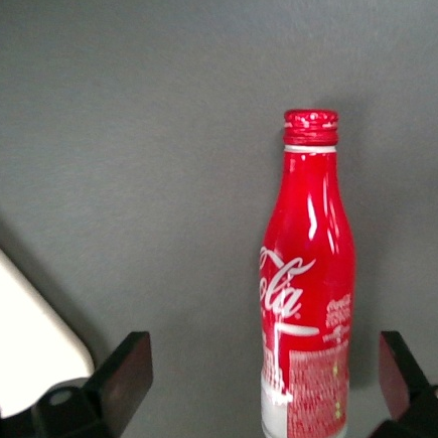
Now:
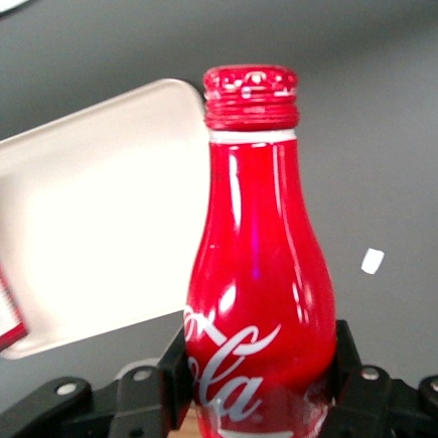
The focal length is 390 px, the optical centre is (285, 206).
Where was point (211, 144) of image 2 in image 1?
moved
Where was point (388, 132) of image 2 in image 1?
[222, 13]
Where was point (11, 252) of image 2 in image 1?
out of view
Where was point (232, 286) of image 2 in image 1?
moved
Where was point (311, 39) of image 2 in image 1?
out of view
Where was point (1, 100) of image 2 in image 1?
out of view
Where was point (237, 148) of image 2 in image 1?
moved
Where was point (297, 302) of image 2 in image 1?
moved
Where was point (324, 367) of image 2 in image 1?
on the gripper
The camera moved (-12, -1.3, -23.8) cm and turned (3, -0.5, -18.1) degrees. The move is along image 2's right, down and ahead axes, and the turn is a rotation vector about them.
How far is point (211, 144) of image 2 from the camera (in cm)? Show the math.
Match in image 1: it moved, so can't triangulate
Depth ≈ 10.5 cm
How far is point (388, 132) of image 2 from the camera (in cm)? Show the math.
Match in image 1: (222, 13)
Lens distortion: small
Without the rotation = (222, 13) rotated by (-3, 0.5, 18.1) degrees = (285, 29)
Shift in x = 285 - 388 = -103 px
Pixels from centre = 285 - 285 = 0 px
Depth = (focal length * move right - pixels from centre * move ahead) / shift = (390 * (-12) - 0 * (-23.8)) / (-103) = (-4680 - 0) / (-103) = -4680 / (-103) = 45.4 cm
